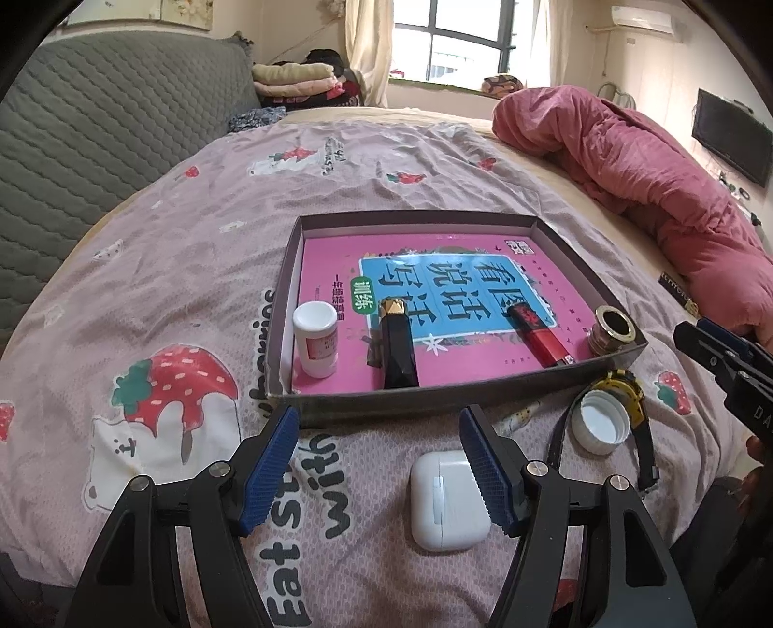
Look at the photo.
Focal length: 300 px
If the white bottle at (x=315, y=319) were turned to face away from the white lid at (x=599, y=419), which way would it face in the image, left or right?
Left.
If air were blown at the white lid at (x=599, y=419) from the photo's middle outward, which way would the white lid at (x=599, y=419) be pushed, right or left?
Right.
